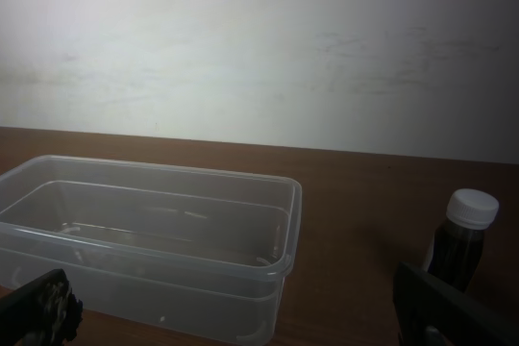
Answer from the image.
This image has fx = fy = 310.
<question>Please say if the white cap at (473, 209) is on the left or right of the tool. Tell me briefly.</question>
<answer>Easy: right.</answer>
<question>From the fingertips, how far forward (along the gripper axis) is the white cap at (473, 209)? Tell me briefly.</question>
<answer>Around 138 millimetres to go.</answer>
